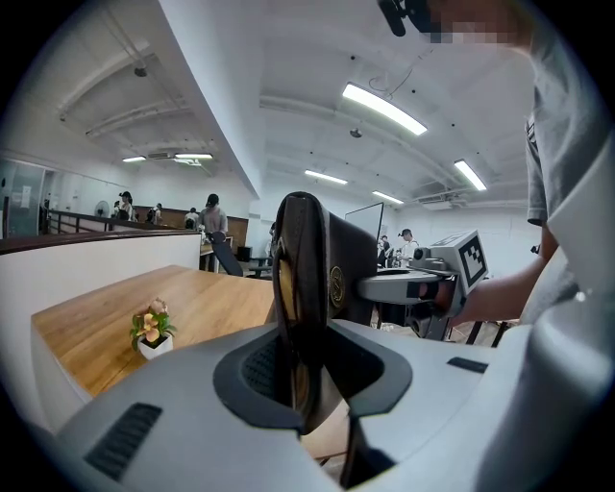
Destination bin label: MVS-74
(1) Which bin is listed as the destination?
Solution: MVS-74
(2) Tell me the distance from the camera to pixel (339, 191). (in feet) Roughly is fine. Say it as you would aloud.
Solution: seventeen feet
(3) I'd like the distance from the camera to pixel (353, 128). (in feet) Roughly is fine. Say it as you would aloud.
Solution: eight feet
(4) Tell me the distance from the viewpoint to pixel (373, 163). (in feet) Roughly is fine. Say it as you would aloud.
Solution: twelve feet
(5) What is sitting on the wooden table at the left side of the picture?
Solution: It is a small potted plant with flowers and green leaves.
(6) Need depth of pixel (298, 184) from the camera. (in feet) Roughly is fine. Say it as you would aloud.
Solution: sixteen feet
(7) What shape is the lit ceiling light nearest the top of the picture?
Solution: It is a long, narrow rectangle.
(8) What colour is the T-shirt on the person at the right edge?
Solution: Grey
